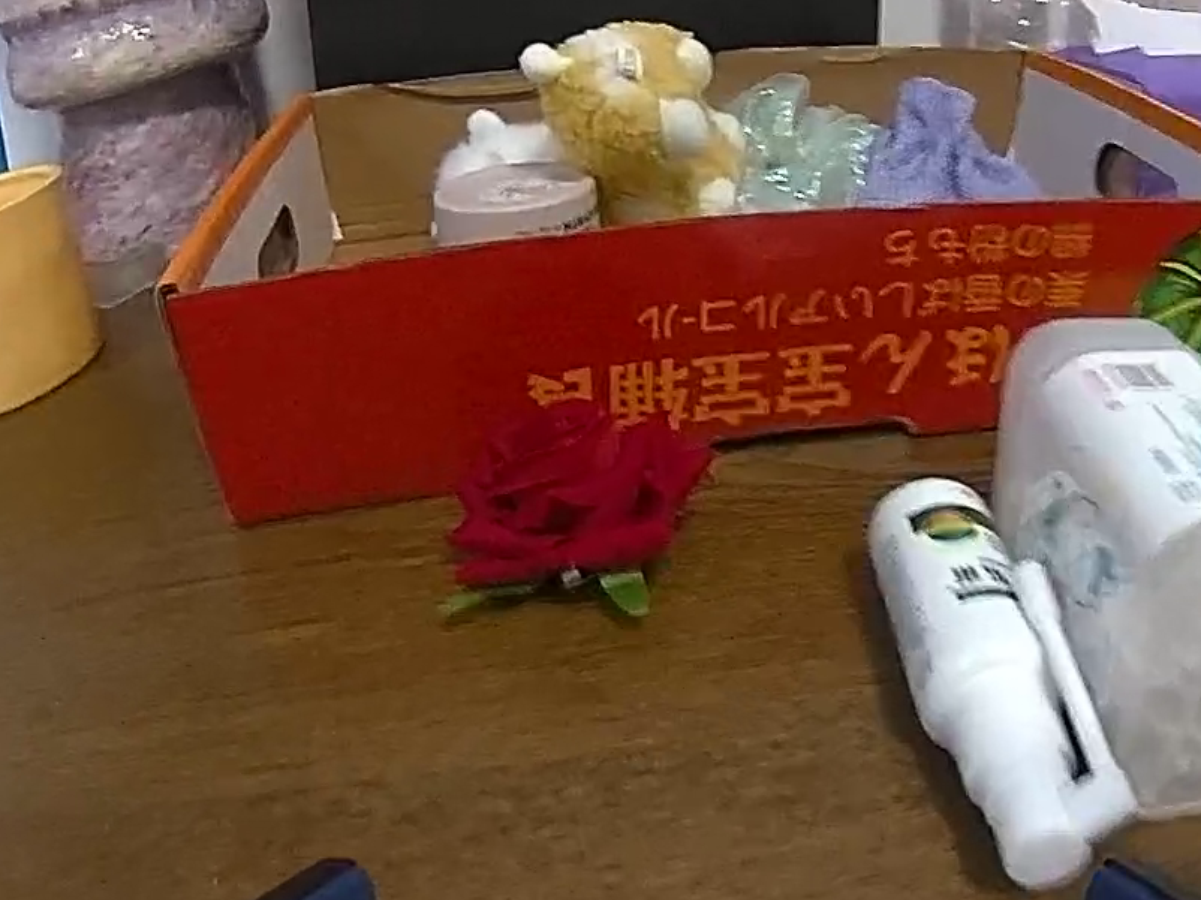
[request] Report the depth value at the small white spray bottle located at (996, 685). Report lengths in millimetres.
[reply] 192mm
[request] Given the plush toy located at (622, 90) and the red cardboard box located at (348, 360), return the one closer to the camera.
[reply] the red cardboard box
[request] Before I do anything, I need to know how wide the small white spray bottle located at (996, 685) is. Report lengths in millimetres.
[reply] 30mm
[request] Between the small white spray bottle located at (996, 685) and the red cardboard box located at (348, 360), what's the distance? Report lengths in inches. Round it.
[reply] 7in
